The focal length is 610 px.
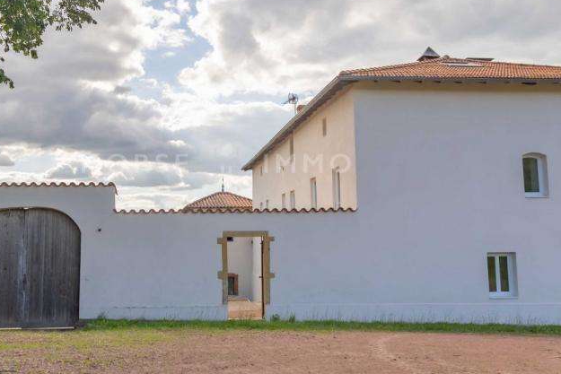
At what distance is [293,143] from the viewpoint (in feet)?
70.7

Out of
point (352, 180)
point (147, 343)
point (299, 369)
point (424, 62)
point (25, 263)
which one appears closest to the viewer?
point (299, 369)

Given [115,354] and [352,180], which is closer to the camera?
[115,354]

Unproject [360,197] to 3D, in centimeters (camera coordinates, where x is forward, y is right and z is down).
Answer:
(1438, 179, 23)

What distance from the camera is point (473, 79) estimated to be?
1496 centimetres

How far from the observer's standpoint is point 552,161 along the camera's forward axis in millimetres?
15724

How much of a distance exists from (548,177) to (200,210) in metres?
8.56

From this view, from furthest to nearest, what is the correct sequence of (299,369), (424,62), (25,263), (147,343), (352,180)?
(424,62), (352,180), (25,263), (147,343), (299,369)

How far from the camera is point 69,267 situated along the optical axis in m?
12.5

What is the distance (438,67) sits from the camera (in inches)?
648

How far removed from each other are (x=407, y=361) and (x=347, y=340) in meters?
2.16

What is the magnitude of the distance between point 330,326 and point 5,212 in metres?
7.15

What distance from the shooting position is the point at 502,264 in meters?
15.3

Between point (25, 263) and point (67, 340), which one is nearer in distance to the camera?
point (67, 340)

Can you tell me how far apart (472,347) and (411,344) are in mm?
965

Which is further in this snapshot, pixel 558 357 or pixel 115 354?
pixel 558 357

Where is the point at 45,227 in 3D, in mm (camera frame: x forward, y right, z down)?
(12493, -4966, 854)

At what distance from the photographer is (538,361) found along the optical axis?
30.5 ft

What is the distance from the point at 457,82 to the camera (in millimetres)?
15031

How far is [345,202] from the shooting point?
1544 cm

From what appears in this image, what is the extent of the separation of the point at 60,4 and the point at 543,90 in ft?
38.4

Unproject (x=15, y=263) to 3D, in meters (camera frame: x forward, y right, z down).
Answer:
(12.29, -5.51, 1.59)

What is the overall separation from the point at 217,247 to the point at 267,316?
1829mm
